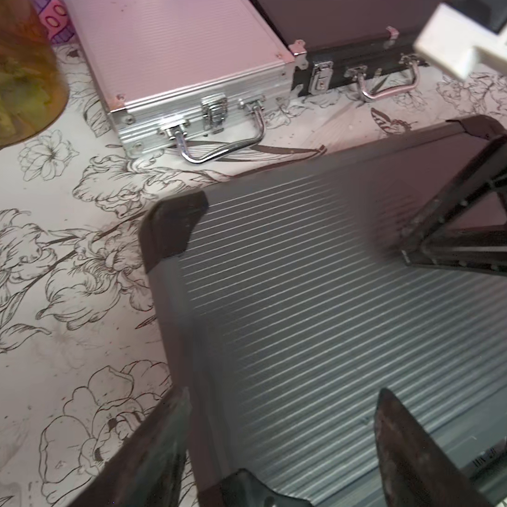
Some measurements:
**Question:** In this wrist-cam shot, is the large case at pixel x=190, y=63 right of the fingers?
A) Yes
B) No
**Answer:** B)

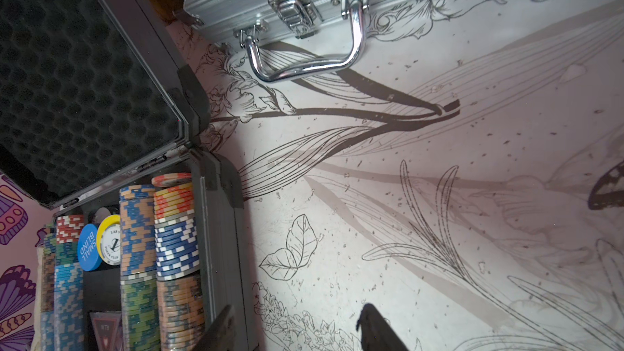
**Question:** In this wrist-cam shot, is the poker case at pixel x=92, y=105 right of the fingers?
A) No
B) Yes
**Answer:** A)

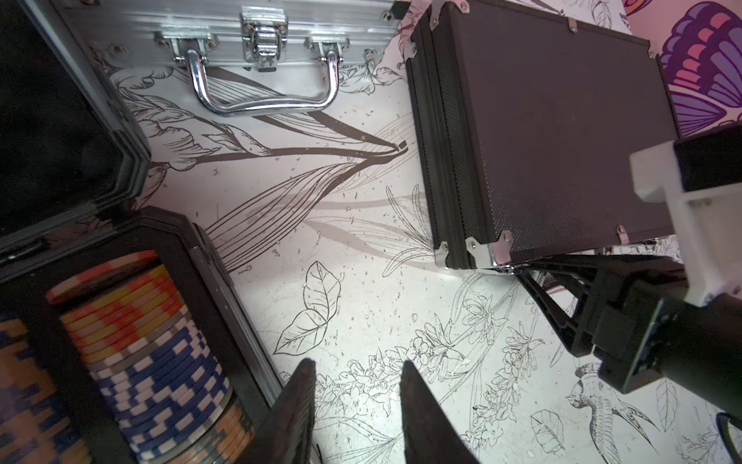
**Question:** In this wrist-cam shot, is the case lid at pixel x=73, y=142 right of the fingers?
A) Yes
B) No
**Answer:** B)

